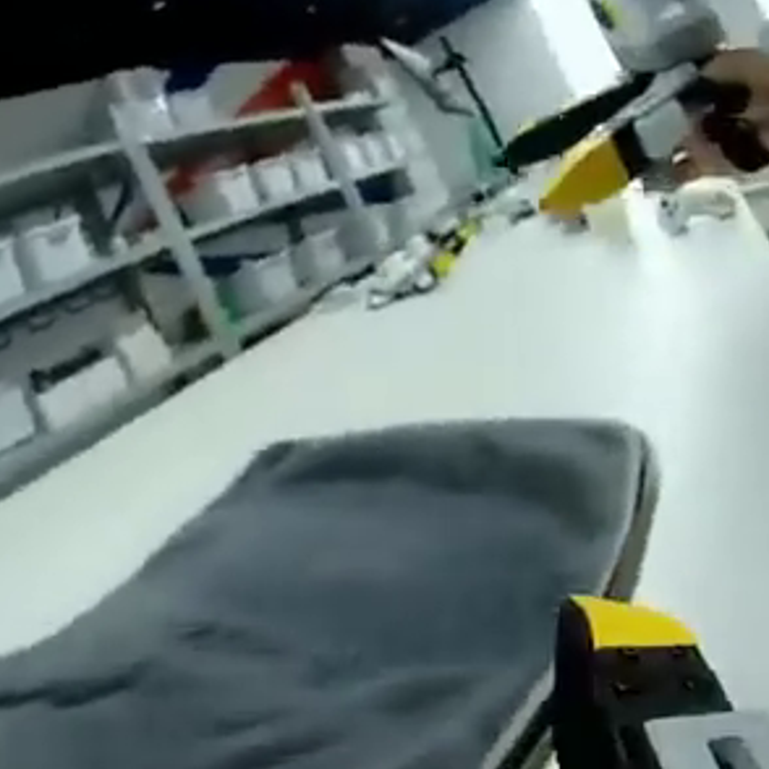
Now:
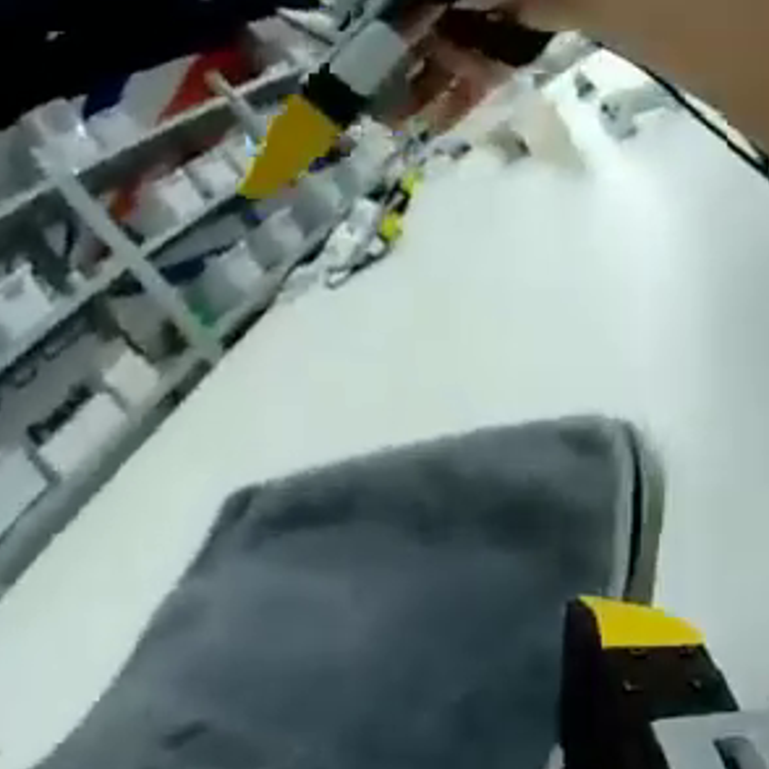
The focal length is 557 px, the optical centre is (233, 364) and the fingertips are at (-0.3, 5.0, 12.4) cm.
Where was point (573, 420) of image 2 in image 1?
[597, 421]
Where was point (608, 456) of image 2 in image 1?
[622, 448]
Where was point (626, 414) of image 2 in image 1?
[641, 425]
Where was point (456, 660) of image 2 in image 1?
[479, 580]
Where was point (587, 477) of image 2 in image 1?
[604, 459]
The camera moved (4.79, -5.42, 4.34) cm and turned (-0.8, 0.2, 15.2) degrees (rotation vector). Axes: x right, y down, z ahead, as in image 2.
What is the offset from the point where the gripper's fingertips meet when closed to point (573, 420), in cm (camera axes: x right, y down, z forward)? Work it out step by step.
Same point in image 1: (597, 421)
Lens distortion: too large to triangulate
Depth by eye ≈ 22.5 cm
Right of the camera ≈ 16.0 cm
Down from the camera ≈ 2.6 cm
Offset = (right, down, depth) - fingertips = (16.0, 2.6, 22.5) - (-0.3, 5.0, 12.4) = (16.3, -2.4, 10.1) cm
Between the fingers? no
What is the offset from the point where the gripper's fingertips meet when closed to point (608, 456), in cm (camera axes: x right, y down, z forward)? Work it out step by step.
Same point in image 1: (622, 448)
Lens distortion: too large to triangulate
Depth by eye ≈ 19.3 cm
Right of the camera ≈ 15.7 cm
Down from the camera ≈ 3.9 cm
Offset = (right, down, depth) - fingertips = (15.7, 3.9, 19.3) - (-0.3, 5.0, 12.4) = (16.0, -1.1, 6.9) cm
Between the fingers? no
